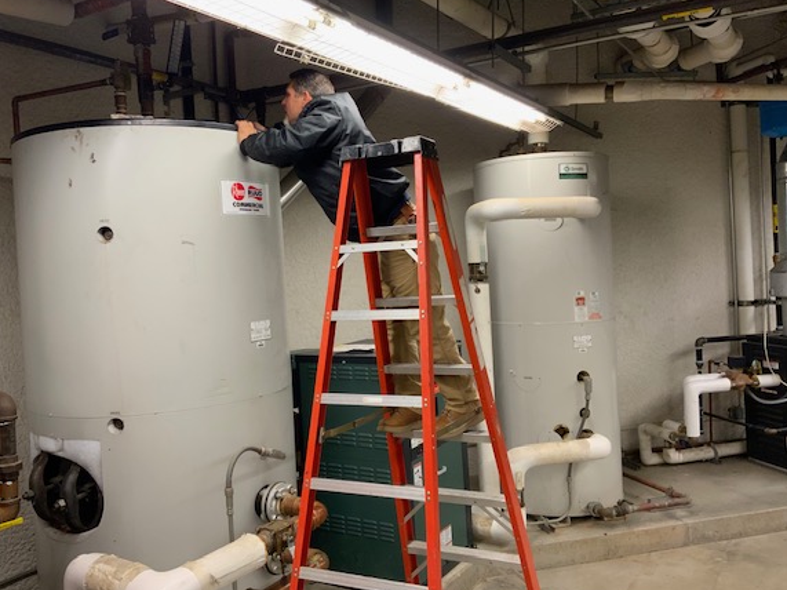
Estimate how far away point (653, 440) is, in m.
4.359
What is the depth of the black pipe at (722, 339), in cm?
438.3
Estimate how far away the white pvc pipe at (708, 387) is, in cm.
397.1
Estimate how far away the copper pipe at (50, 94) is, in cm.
256.4
